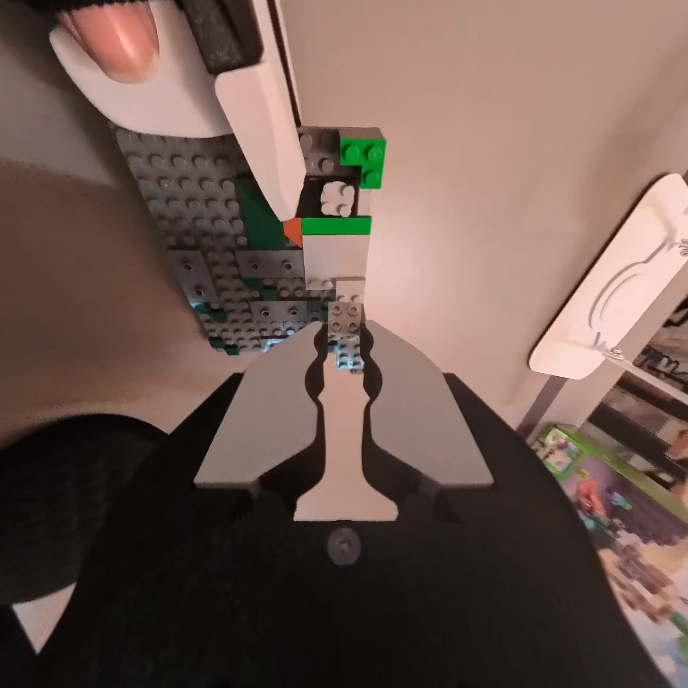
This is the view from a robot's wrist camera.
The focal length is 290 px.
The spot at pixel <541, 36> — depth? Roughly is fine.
Estimated at 18 cm.
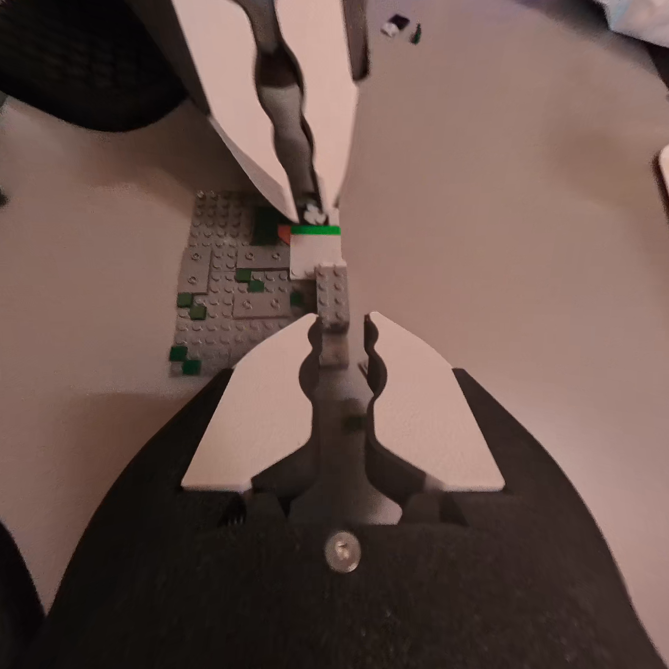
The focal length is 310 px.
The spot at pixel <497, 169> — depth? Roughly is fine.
Estimated at 23 cm.
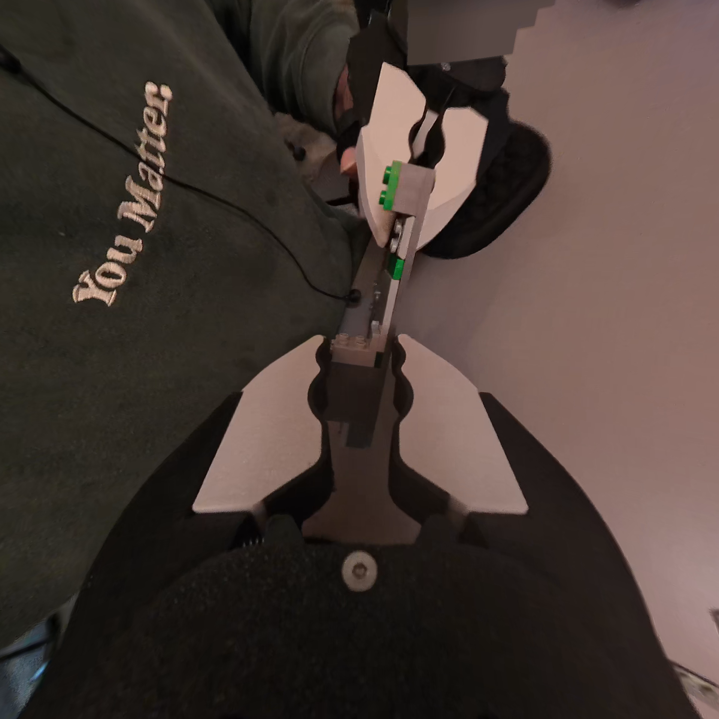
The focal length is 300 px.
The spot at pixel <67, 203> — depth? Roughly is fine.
Estimated at 13 cm.
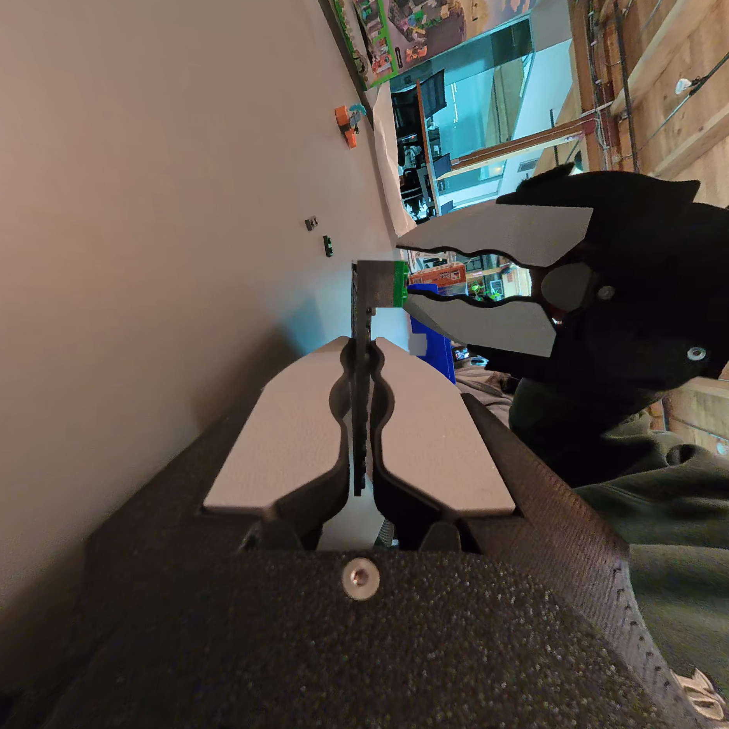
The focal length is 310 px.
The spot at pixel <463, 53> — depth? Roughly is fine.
Estimated at 487 cm.
